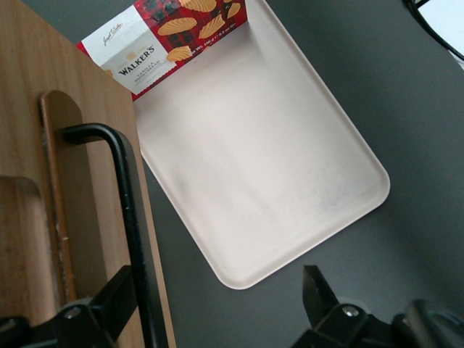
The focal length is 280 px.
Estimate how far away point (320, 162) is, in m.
0.385
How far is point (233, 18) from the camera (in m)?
0.377
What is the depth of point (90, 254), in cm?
14.9
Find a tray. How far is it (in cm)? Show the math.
Pixel: (264, 168)
Endpoints: (193, 61), (315, 245)
Apparent span = √((315 - 193)² + (245 - 61)²) = 221 px
Actual span ≈ 31.5 cm
Distance = focal length · actual span / apparent span = 280 · 31.5 / 221 = 39.9 cm
